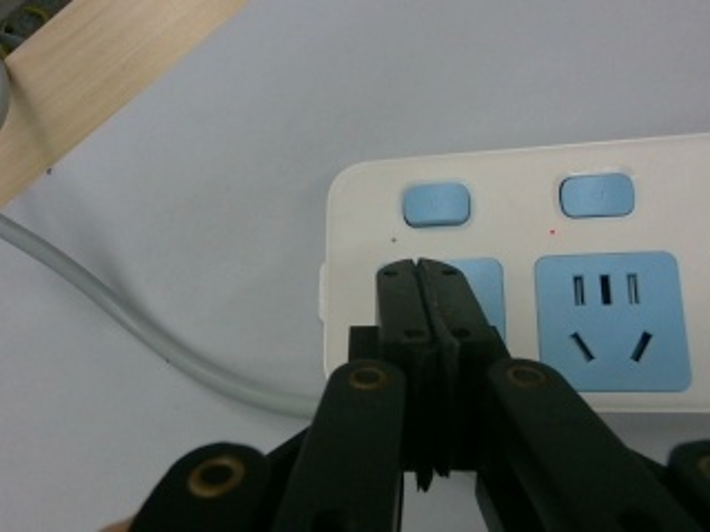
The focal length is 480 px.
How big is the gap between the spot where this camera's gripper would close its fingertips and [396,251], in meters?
0.026

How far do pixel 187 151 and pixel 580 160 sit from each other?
14.7 centimetres

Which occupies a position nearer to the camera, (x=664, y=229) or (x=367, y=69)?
(x=664, y=229)

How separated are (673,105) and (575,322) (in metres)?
0.091

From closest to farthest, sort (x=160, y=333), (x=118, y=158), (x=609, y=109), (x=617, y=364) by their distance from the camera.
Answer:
(x=617, y=364)
(x=609, y=109)
(x=160, y=333)
(x=118, y=158)

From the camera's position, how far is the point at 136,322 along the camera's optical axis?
0.179 metres

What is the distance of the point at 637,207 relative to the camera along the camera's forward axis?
12.1 cm

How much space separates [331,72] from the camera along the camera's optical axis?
0.188 metres

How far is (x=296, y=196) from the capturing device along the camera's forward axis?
0.180 metres

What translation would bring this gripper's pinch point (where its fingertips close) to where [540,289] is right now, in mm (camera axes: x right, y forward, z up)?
(33, 11, 0)

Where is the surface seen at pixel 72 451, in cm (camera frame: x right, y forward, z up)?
(-10.5, 18.1, -6.9)

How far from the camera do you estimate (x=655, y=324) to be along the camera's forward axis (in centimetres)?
11.4

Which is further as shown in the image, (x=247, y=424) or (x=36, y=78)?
(x=36, y=78)

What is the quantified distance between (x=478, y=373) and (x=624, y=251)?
67 mm

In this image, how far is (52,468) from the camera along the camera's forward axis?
0.595 feet

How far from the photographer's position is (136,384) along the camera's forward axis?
180 millimetres

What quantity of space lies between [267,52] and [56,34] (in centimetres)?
14.0

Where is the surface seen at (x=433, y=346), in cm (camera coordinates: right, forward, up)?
(1.3, 8.0, -1.4)

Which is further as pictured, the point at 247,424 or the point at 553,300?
the point at 247,424

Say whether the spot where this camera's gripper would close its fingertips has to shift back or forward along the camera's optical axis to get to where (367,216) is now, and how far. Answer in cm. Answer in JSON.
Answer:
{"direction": "forward", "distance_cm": 2.8}

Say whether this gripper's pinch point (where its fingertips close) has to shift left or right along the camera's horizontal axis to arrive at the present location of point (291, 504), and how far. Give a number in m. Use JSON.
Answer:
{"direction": "left", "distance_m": 0.022}

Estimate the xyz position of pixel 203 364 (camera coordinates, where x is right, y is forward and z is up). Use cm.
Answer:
(-5.3, 17.1, -3.5)

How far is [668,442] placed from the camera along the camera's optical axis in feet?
0.440

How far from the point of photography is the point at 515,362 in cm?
7.5

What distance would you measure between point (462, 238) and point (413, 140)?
5.8 centimetres

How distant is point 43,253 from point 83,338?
3.6cm

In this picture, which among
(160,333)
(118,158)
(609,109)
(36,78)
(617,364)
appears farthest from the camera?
(36,78)
